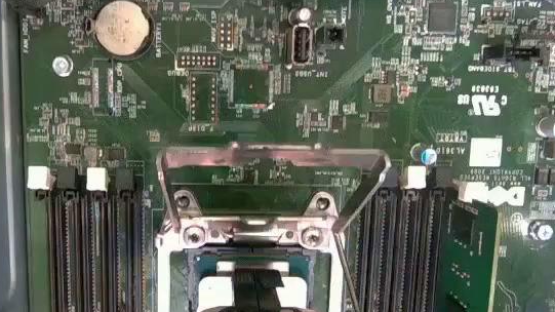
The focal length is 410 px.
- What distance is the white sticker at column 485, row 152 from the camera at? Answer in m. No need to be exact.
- It's roughly 0.17 m from the lens.
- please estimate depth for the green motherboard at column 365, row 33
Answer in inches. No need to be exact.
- 6 in from the camera.
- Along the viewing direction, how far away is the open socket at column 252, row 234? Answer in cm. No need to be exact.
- About 15 cm from the camera.
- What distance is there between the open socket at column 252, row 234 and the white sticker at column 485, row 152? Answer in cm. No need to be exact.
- Somewhere around 10 cm.
